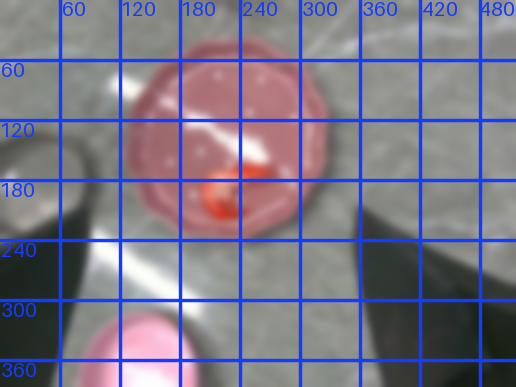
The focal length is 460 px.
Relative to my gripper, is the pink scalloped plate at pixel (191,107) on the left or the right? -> left
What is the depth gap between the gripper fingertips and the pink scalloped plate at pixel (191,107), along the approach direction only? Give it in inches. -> 10.1
